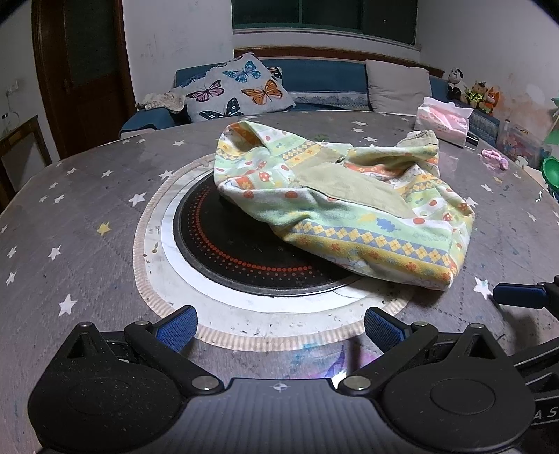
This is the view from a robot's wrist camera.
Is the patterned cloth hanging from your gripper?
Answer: No, the patterned cloth is lying on the table.
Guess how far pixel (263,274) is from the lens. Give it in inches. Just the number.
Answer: 8.2
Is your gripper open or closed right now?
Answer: It is open.
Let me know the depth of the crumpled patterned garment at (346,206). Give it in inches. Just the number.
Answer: 7.9
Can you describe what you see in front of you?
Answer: A crumpled, multicoloured patterned cloth lies on a grey table printed with stars and large rings. Behind the table is a blue seat with cushions, including a white one with a butterfly print. Black gripper parts show along the bottom of the view.
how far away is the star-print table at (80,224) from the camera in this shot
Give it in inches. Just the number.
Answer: 10.1
